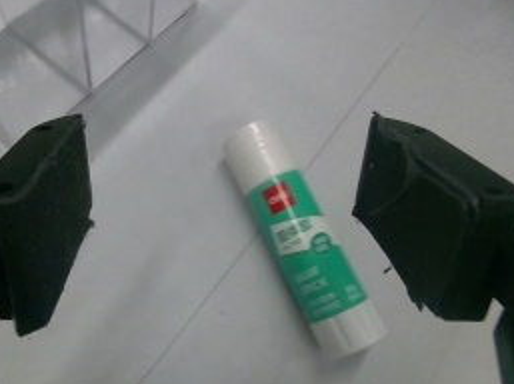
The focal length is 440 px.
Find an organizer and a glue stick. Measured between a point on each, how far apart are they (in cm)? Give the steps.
Organizer: pixel (27, 21), depth ≈ 14.1 cm
Glue stick: pixel (339, 311), depth ≈ 15.9 cm
Gap in the image plane ≈ 14.6 cm
Depth gap = 15.9 - 14.1 = 1.8 cm
Straight-line distance = √(gap in the image plane² + depth gap²) = √(14.6² + 1.8²) = 14.7 cm
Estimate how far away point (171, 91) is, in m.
0.21
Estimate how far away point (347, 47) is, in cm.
23.9
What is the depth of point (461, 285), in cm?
8.3
